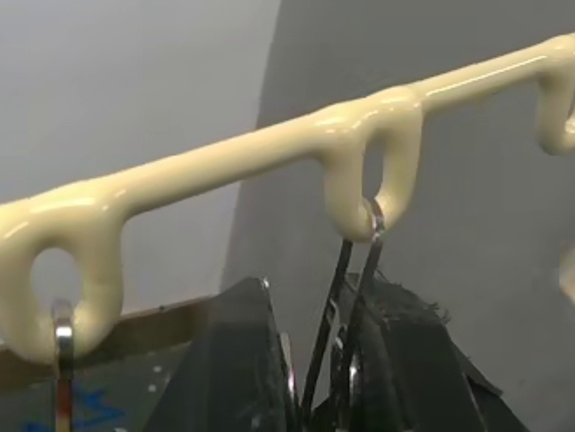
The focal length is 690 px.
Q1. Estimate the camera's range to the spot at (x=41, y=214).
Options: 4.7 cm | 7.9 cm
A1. 7.9 cm

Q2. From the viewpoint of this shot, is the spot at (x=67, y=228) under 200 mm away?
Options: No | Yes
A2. Yes

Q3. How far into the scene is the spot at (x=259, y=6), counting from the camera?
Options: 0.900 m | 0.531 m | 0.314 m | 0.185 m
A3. 0.900 m

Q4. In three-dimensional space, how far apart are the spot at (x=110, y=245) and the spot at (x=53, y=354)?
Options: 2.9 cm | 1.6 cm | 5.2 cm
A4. 1.6 cm

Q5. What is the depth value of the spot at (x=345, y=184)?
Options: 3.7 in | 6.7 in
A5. 3.7 in

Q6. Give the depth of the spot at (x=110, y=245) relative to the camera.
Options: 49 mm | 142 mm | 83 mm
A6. 83 mm

